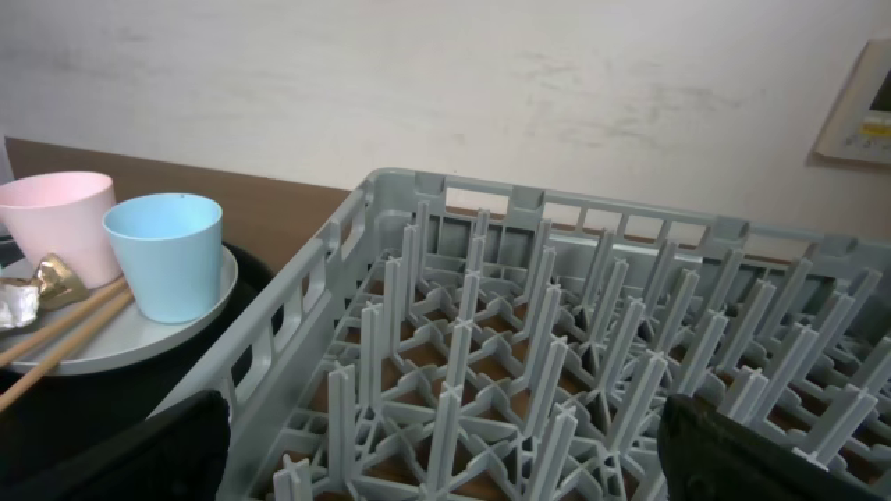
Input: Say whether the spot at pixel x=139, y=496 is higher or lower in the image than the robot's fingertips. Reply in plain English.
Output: In the image, the spot at pixel x=139, y=496 appears lower than the robot's fingertips.
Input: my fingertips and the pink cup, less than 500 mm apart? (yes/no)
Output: yes
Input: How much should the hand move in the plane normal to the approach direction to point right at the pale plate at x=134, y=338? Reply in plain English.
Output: You'd move 234 mm to the left and 132 mm down.
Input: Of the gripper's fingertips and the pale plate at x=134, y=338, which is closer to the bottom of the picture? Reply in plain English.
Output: The gripper's fingertips are closer to the bottom edge than the pale plate at x=134, y=338.
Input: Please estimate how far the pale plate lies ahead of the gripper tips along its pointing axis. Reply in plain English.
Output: 207 mm or so.
